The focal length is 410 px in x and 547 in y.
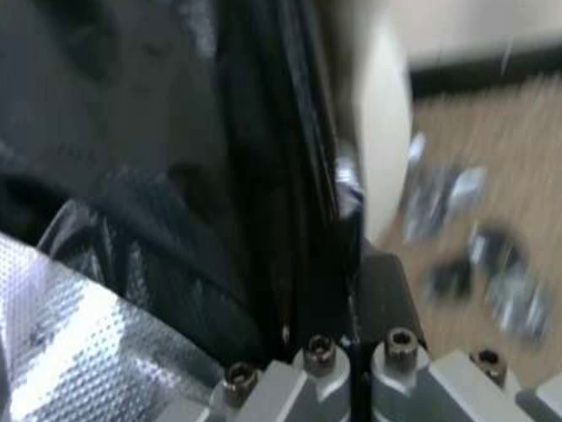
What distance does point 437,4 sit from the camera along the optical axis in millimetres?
452

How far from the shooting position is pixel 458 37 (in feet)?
1.55

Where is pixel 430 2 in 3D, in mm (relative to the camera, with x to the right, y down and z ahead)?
(171, -179, 452)

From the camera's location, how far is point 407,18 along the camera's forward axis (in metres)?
0.47

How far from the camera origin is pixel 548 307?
388 millimetres

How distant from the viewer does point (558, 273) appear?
398 mm

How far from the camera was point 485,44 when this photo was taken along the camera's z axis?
47.4cm

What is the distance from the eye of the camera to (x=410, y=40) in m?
0.49

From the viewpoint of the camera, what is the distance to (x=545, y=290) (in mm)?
395

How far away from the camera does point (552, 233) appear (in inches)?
16.39
